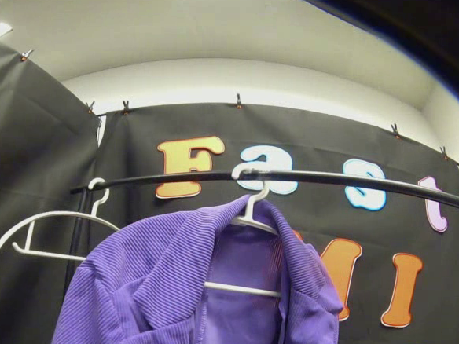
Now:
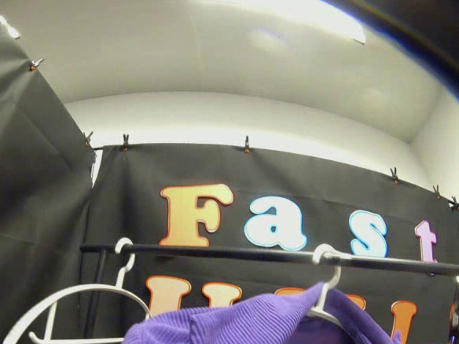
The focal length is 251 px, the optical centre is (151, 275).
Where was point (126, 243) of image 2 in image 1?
[99, 181]
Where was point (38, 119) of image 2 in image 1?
[37, 98]
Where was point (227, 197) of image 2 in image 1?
[219, 147]
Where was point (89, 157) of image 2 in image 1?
[93, 123]
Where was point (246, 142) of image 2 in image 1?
[238, 99]
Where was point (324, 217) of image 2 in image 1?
[316, 164]
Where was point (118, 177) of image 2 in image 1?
[120, 138]
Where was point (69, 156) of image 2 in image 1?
[72, 124]
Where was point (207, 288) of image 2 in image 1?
hidden
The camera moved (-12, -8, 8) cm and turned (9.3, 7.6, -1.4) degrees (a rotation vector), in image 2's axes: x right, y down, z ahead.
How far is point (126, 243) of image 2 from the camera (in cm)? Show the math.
Same point in image 1: (99, 181)
Lens distortion: too large to triangulate
Depth by eye ≈ 38.7 cm
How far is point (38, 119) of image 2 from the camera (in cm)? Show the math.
Same point in image 1: (37, 98)
Lens distortion: too large to triangulate
Depth by eye ≈ 56.5 cm
